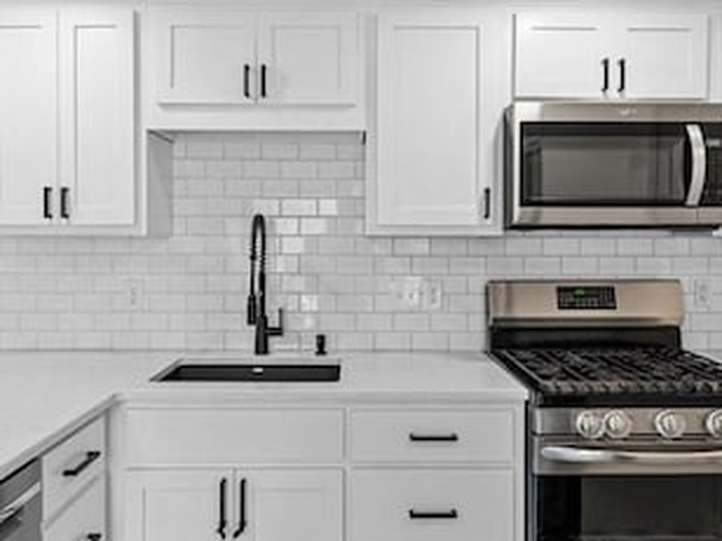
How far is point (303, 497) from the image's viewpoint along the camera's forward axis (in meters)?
2.45

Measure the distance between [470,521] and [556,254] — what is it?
3.76 feet

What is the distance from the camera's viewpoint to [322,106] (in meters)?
2.78

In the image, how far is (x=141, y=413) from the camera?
2435 mm

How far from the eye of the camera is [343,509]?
8.04ft

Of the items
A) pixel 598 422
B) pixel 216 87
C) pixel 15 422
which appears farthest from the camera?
pixel 216 87

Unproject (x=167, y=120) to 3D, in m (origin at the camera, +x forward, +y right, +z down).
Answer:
(2.79, -0.67, -0.52)

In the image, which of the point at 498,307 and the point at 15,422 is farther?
the point at 498,307

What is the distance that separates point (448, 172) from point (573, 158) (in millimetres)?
420

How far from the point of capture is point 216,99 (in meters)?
2.77

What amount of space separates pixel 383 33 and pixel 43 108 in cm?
121

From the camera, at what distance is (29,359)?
2.93 metres

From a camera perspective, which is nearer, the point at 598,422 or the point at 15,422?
the point at 15,422

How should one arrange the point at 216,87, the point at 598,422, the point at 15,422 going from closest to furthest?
the point at 15,422
the point at 598,422
the point at 216,87

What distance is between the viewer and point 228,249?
313 centimetres

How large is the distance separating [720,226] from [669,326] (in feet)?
1.62

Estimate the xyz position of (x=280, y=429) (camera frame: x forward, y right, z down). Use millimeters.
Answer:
(2440, -244, 478)

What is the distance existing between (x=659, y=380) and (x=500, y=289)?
2.56 feet

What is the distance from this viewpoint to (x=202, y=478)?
2439 millimetres

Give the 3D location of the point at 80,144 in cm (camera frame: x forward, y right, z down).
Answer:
(278, -97, -44)

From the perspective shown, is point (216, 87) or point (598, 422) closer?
point (598, 422)

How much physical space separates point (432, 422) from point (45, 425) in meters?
1.10

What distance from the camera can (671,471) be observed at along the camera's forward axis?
2344 mm
